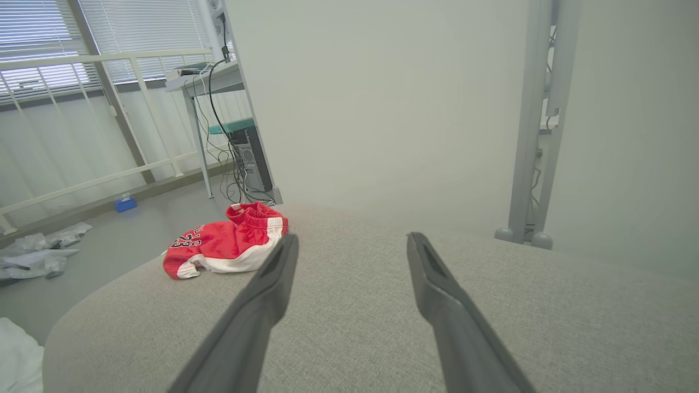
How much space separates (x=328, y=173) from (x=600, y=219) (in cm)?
72.5

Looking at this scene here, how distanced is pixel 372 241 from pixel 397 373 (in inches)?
8.32

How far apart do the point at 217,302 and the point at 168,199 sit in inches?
87.53

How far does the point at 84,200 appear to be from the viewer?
197.1 cm

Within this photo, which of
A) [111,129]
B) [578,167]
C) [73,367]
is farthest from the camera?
[111,129]

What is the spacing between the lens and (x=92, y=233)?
1.69m

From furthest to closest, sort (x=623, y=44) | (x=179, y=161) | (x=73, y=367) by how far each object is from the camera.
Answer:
(x=179, y=161) > (x=623, y=44) > (x=73, y=367)

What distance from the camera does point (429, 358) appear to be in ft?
0.69

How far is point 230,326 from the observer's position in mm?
66

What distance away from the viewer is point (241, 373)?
0.196ft

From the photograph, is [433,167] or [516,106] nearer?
[516,106]

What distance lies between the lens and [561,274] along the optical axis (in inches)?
11.25

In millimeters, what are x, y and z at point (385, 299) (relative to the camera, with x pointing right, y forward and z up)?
(37, 278, -84)

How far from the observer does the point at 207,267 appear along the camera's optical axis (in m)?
0.39

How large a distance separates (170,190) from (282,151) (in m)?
1.83

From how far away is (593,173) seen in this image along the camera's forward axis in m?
0.47

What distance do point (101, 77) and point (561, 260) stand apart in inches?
111.88

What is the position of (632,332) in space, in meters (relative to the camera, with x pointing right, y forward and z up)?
(0.227, 0.205, -0.091)

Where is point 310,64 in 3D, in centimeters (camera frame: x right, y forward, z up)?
(-11.6, 78.4, 45.6)

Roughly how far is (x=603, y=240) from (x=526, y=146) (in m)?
0.23

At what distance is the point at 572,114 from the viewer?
0.46 metres

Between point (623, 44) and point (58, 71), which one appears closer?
point (623, 44)

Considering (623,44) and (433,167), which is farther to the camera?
(433,167)
